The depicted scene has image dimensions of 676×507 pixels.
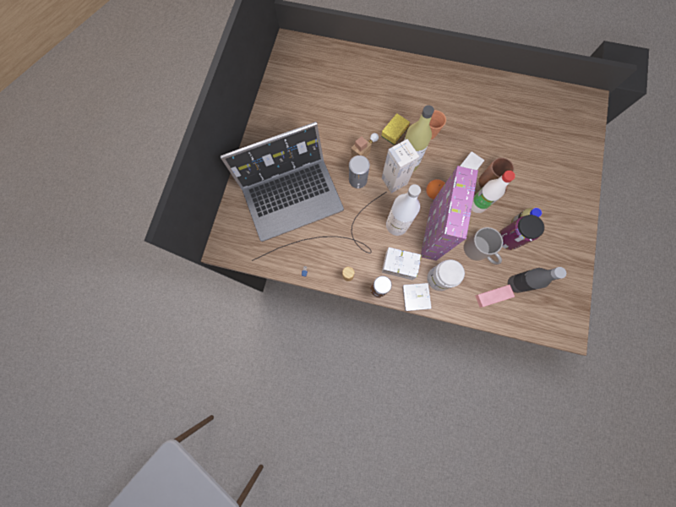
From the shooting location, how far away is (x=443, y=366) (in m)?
1.919

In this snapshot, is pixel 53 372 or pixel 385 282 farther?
pixel 53 372

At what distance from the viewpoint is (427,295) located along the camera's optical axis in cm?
107.9

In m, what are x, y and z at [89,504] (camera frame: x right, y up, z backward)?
(-1.331, -1.340, -1.802)

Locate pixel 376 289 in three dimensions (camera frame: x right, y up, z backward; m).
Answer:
(0.112, -0.105, -0.982)

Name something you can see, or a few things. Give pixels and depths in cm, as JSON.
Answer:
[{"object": "block", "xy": [494, 296], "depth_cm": 107.5}, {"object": "box", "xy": [449, 214], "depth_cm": 86.7}, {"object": "bottle", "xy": [492, 192], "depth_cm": 101.9}]

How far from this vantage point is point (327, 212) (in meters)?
1.163

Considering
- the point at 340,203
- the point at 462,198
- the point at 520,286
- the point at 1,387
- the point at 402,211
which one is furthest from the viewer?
the point at 1,387

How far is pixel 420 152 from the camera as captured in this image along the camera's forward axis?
1.067 metres

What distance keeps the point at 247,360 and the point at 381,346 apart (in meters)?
0.781

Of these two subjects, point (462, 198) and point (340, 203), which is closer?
point (462, 198)

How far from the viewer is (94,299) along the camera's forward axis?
6.694 ft

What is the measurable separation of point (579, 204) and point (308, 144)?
3.125 ft

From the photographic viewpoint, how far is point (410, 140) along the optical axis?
1024 mm

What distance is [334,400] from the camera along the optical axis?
189.0 cm

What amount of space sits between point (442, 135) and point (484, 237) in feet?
1.329

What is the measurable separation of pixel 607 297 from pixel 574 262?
3.942 ft

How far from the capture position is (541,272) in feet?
3.100
